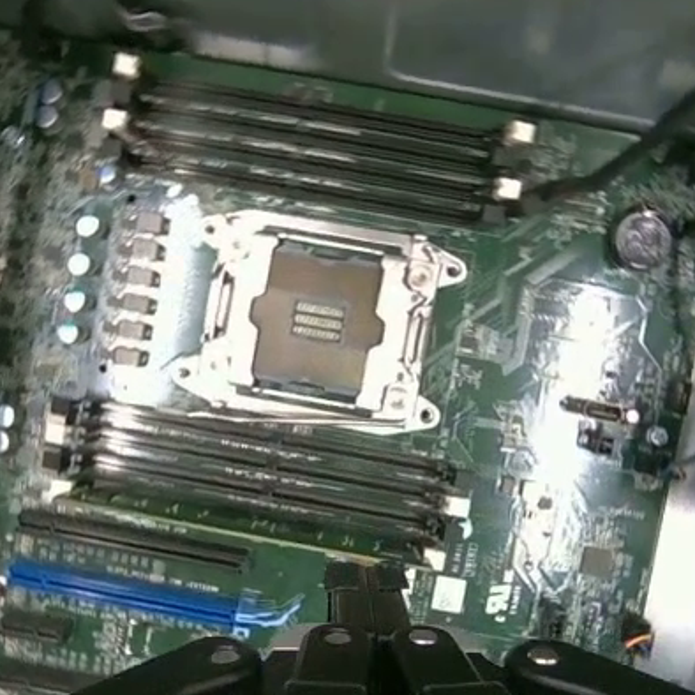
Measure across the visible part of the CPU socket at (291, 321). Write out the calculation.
Actual size ≈ 8.4 cm
Edges: (206, 308), (425, 343)
Apparent size = √((425 - 206)² + (343 - 308)²) = 222 px
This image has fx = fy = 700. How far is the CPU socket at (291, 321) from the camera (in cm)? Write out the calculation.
Distance from the camera = focal length · actual size / apparent size = 700 · 8.4 / 222 = 26.5 cm
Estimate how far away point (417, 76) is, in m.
0.26
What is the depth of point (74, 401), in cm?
25.7
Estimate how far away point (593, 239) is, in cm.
26.2
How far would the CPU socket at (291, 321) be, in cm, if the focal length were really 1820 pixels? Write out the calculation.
Distance from the camera = focal length · actual size / apparent size = 1820 · 8.4 / 222 = 68.9 cm
